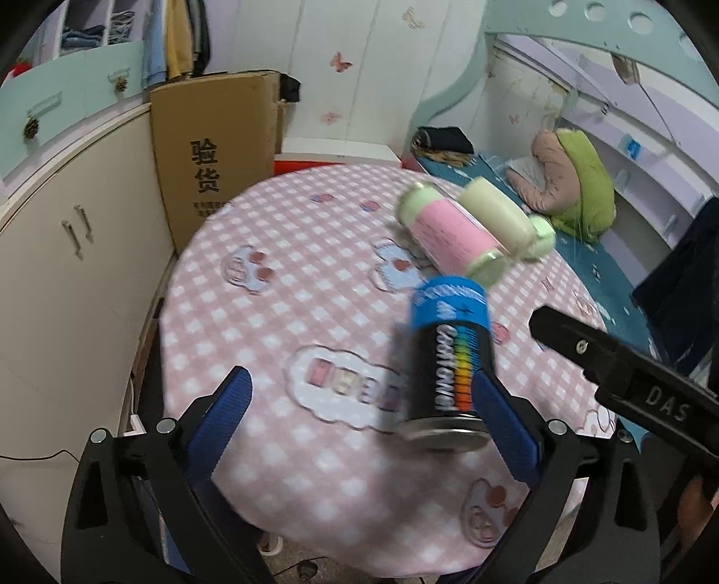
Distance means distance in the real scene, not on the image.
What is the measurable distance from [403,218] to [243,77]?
788 millimetres

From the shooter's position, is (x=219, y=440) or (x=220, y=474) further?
(x=220, y=474)

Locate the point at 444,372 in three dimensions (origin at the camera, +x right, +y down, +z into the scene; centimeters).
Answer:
(4.7, 4.4, 14.5)

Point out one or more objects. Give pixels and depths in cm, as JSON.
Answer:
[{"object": "pink checked table", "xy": [288, 297], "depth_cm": 24.0}, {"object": "cardboard box", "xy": [216, 148], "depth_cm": 79.7}, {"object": "blue cap", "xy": [449, 301], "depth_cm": 17.6}]

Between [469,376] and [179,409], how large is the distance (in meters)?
0.190

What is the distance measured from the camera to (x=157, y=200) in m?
0.860

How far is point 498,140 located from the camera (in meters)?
1.589

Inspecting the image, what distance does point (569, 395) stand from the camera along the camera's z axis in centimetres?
21.1

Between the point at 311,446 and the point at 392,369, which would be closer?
the point at 311,446

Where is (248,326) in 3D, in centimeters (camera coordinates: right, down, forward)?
(-9.0, 2.7, 21.2)

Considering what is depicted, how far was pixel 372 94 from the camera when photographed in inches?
52.07

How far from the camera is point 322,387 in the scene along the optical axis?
0.622 ft

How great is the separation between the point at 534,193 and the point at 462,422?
5.243ft

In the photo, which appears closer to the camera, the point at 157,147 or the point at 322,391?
the point at 322,391

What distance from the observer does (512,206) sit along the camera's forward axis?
0.309m

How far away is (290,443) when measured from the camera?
15.7 centimetres

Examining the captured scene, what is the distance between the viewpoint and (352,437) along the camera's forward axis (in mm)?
168

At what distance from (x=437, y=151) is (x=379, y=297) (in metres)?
1.449
